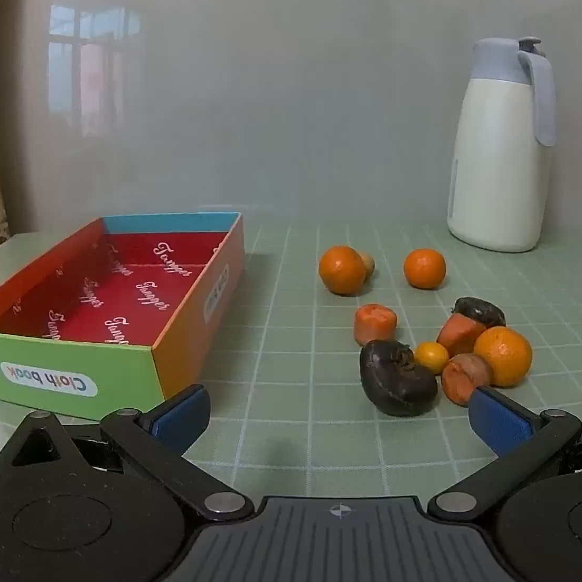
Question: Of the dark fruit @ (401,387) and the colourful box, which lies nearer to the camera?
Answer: dark fruit

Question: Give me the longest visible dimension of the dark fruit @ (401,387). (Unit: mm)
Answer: 51

